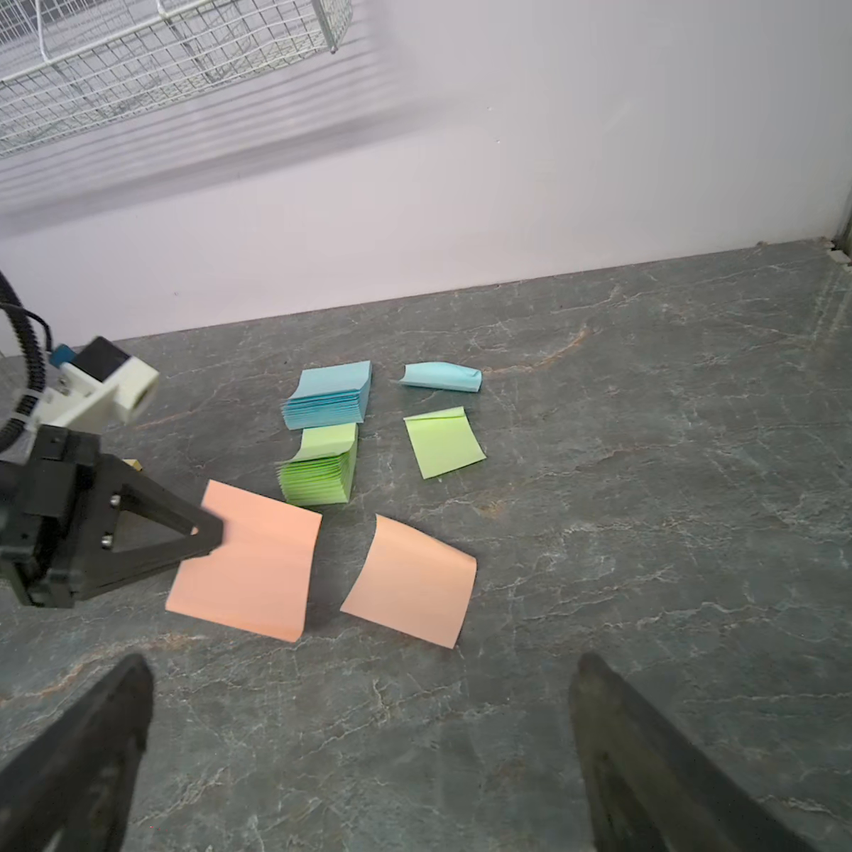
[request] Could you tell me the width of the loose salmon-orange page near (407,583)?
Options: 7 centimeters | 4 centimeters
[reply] 7 centimeters
